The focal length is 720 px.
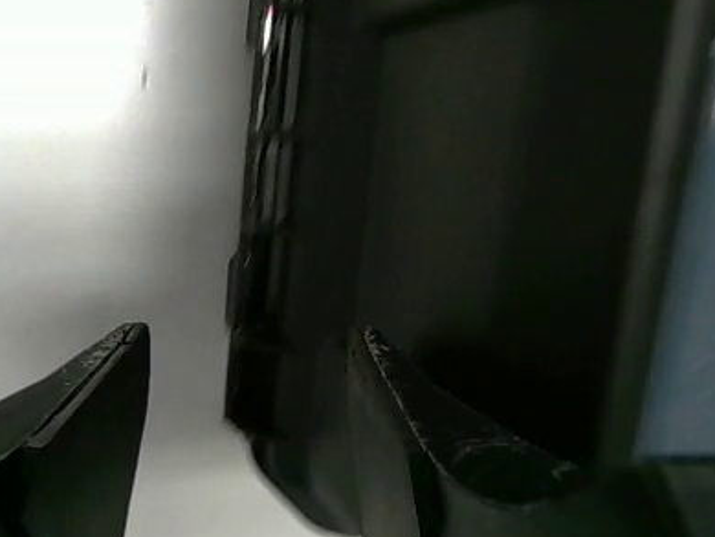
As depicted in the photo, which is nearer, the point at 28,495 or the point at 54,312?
the point at 28,495

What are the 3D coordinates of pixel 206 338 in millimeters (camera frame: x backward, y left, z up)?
(-302, 65, -30)

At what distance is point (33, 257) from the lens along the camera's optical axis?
0.265 metres

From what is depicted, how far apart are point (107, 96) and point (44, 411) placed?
198 millimetres

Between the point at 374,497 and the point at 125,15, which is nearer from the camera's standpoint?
the point at 374,497

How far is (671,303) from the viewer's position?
0.115 meters

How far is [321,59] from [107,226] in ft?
0.410

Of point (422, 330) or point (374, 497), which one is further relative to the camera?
point (422, 330)

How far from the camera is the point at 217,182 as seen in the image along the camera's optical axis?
28.8 cm

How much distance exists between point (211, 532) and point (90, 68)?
0.686ft

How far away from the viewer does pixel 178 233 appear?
286 mm

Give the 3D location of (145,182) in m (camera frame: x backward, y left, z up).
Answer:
(-0.276, 0.083, 0.034)

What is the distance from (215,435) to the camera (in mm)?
314

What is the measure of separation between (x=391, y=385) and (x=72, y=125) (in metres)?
0.202

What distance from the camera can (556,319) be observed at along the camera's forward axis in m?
0.127

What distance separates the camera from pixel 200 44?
0.273 meters

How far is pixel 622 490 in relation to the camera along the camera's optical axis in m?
0.041
